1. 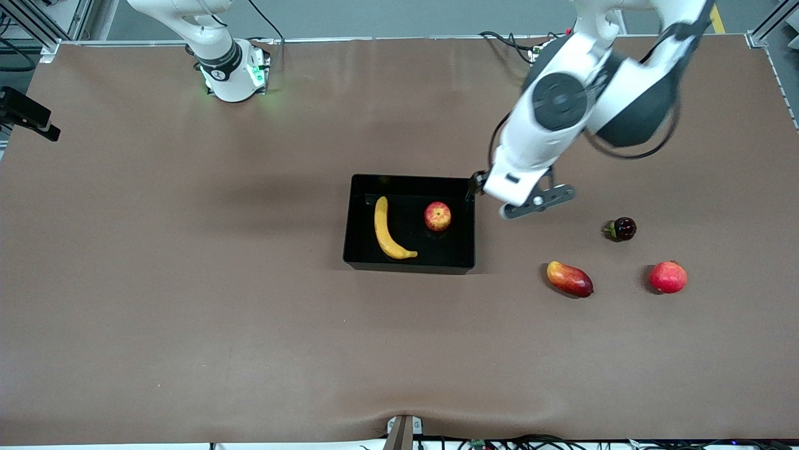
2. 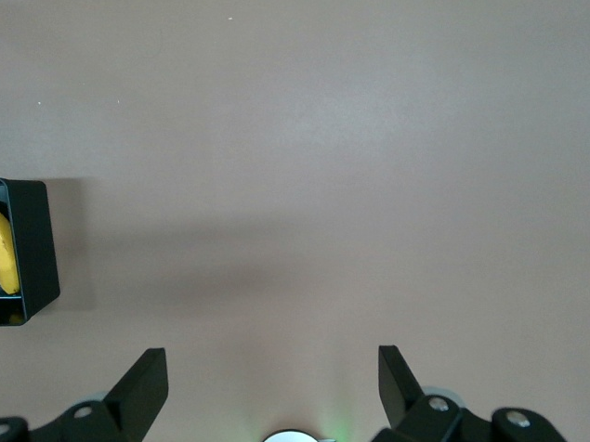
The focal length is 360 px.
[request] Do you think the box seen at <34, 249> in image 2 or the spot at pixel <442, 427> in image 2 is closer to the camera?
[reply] The spot at pixel <442, 427> in image 2
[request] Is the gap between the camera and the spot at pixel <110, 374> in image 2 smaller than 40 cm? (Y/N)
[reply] N
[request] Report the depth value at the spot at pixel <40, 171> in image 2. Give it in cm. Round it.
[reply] 64 cm
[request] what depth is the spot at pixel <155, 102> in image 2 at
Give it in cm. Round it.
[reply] 62 cm
